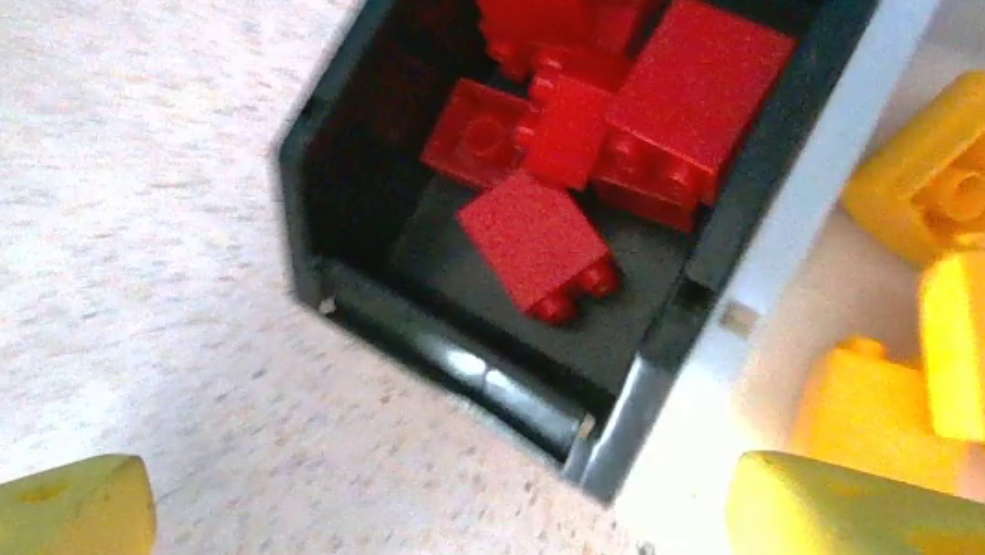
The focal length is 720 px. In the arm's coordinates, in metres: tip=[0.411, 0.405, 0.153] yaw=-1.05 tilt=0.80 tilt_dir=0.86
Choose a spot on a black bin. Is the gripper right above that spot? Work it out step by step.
Black bin: pixel (443, 355)
Going straight down, the gripper lands at: (571, 458)
Gap right in the image ≈ -0.036 m
Gap up in the image ≈ 0.029 m
Image right, in the arm's axes = (cos(yaw), sin(yaw)) = (cos(-1.05), sin(-1.05)) = (0.498, -0.867)
Image up, in the arm's axes = (-sin(yaw), cos(yaw)) = (0.867, 0.498)
Move = gap right × image right + gap up × image up = -0.036 × (0.498, -0.867) + 0.029 × (0.867, 0.498) = (0.007, 0.046) m
New position = tip + move = (0.411, 0.405) + (0.007, 0.046) = (0.418, 0.451) m
Length of the move = √(0.007² + 0.046²) = 0.047 m
Lined up (within 0.02 m)? 0.047 ≥ 0.02, so no
